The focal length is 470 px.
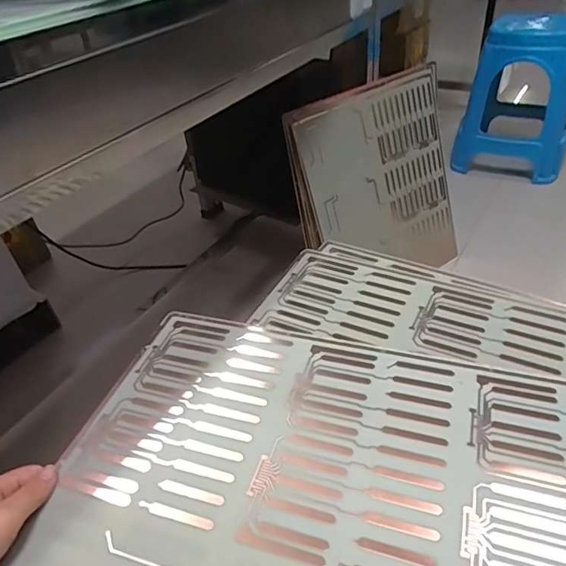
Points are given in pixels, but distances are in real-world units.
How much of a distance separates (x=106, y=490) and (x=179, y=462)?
0.196 ft

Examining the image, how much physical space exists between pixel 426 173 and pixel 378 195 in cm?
17.7

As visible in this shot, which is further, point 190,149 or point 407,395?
point 190,149

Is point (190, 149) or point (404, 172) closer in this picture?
point (404, 172)

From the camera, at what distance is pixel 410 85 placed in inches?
44.85

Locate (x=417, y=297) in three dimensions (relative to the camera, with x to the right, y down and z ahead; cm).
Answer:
(15.2, 1.7, 52.2)

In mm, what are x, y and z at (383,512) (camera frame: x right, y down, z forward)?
(75, 170, 338)

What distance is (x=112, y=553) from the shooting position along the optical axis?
33.6 centimetres

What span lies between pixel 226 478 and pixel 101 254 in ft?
4.019

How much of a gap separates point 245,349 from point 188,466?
134mm

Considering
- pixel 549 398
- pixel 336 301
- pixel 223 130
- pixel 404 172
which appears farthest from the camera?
pixel 223 130

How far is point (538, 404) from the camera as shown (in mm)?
396

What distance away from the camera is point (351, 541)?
32.4 centimetres

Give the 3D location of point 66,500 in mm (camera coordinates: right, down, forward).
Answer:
(-172, 173, 371)

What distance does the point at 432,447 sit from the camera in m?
0.375

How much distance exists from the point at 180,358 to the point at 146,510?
0.159 m

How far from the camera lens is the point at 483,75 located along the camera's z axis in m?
1.551

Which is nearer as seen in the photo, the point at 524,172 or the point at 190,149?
the point at 190,149

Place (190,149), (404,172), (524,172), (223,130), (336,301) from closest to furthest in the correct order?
(336,301) < (404,172) < (223,130) < (190,149) < (524,172)

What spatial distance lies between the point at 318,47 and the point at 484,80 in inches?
36.07

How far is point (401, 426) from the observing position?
15.49 inches

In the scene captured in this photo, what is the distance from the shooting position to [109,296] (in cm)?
133.1

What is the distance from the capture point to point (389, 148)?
113.2cm
